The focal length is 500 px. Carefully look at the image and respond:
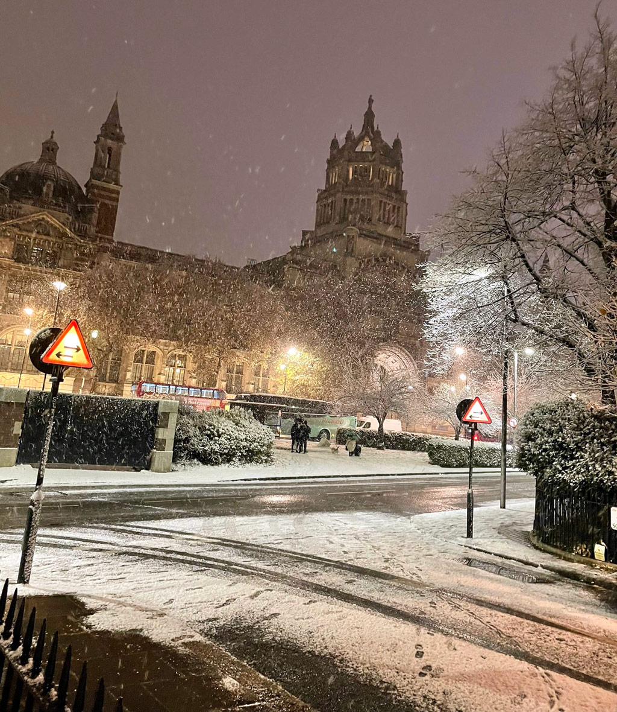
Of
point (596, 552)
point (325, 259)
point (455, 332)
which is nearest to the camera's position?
point (596, 552)

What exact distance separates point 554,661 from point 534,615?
50.8 inches

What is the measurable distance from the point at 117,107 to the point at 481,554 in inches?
2918

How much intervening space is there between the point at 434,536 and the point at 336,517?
87.9 inches

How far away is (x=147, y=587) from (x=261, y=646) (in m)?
1.82

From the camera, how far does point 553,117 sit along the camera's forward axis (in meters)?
9.81

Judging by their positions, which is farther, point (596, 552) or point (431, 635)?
point (596, 552)

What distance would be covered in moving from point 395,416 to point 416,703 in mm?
51967

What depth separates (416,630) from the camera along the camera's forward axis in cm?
492

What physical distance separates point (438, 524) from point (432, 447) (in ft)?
56.2

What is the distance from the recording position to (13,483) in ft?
42.4

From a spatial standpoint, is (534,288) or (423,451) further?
(423,451)

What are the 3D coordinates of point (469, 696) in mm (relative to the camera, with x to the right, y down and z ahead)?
(1209, 2548, 3736)

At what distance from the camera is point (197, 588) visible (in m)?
5.68

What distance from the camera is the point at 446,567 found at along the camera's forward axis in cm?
761

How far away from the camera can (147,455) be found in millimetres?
17328

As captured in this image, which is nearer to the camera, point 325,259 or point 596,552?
point 596,552

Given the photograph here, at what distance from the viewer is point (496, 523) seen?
11.5 meters

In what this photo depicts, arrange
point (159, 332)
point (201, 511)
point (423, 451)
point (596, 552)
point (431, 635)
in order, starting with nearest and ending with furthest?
point (431, 635), point (596, 552), point (201, 511), point (423, 451), point (159, 332)

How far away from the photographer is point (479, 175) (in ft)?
35.8

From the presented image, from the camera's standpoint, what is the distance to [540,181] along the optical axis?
999 cm

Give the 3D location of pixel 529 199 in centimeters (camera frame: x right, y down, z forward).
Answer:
(456, -323, 1028)

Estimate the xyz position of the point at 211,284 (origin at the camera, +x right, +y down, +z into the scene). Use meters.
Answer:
(-10.35, -7.64, 53.31)
